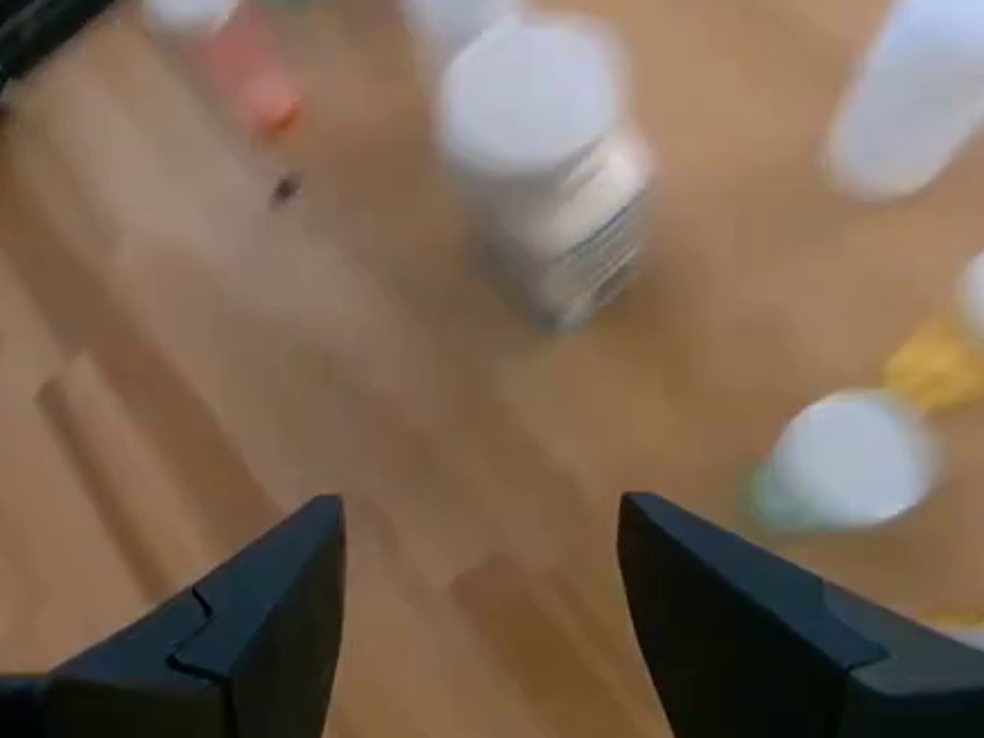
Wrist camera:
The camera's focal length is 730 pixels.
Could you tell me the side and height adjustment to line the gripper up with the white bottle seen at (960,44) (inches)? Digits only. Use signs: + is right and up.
4.4, 2.9

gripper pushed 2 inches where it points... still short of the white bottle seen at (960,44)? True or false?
True

